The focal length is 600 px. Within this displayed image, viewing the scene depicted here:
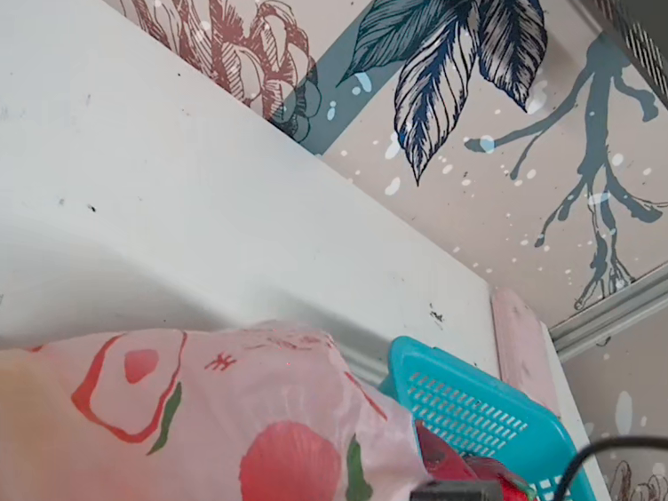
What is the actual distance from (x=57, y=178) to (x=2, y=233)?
2.76 inches

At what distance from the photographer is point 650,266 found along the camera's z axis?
0.99 m

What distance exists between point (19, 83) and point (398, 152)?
1.562ft

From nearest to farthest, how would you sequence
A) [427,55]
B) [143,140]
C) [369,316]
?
[143,140]
[369,316]
[427,55]

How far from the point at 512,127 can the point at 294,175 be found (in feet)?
0.98

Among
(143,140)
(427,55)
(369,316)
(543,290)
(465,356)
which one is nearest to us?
(143,140)

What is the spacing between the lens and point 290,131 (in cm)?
74.9

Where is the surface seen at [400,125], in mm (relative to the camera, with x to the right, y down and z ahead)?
(82, -151, 767)

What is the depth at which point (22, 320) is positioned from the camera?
35.8 centimetres

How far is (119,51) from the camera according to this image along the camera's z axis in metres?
0.57

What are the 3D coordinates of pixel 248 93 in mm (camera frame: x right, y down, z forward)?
(-104, -177, 705)

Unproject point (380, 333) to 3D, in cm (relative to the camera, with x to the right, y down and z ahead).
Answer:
(4.7, 8.1, 65.1)

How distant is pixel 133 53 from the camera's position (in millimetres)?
584

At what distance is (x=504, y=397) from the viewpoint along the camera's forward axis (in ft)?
1.78

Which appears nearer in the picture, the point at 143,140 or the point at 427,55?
the point at 143,140

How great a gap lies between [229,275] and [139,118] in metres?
0.16

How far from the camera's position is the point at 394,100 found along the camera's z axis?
0.74 meters

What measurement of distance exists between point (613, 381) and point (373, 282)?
52.5 cm

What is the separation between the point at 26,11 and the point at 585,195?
2.440 feet

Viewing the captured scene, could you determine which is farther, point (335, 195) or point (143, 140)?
point (335, 195)

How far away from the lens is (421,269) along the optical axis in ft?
2.64

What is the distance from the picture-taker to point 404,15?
2.193ft
